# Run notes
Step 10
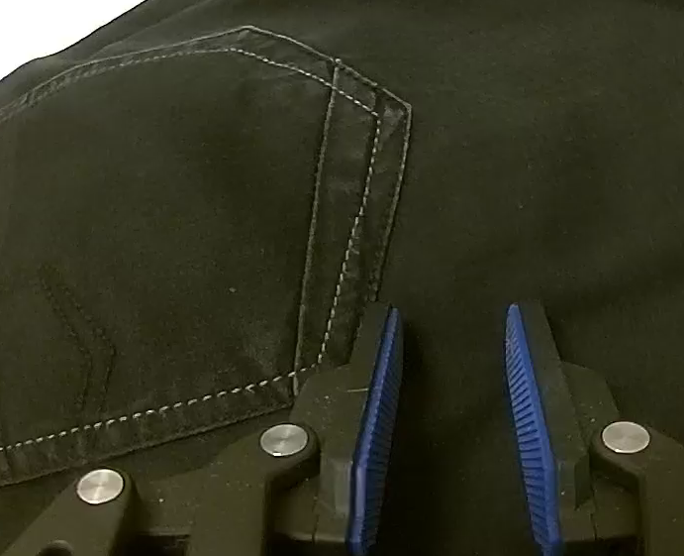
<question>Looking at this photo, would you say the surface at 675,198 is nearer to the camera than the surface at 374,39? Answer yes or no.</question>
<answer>Yes</answer>
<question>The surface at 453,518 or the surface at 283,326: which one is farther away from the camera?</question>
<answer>surface at 283,326</answer>
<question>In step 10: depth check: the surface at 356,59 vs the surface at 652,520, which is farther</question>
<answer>surface at 356,59</answer>
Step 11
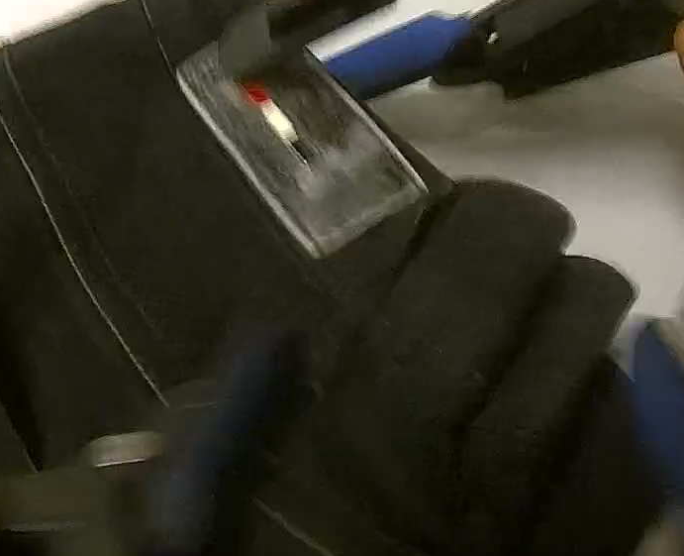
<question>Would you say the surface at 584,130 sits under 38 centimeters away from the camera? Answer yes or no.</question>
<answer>Yes</answer>
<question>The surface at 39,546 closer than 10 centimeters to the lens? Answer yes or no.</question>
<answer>Yes</answer>
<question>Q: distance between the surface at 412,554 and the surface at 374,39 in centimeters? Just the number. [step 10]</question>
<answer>13.2</answer>
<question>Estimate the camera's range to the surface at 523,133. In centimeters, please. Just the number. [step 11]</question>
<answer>21.4</answer>
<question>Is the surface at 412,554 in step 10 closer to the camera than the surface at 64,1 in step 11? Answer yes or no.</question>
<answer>Yes</answer>
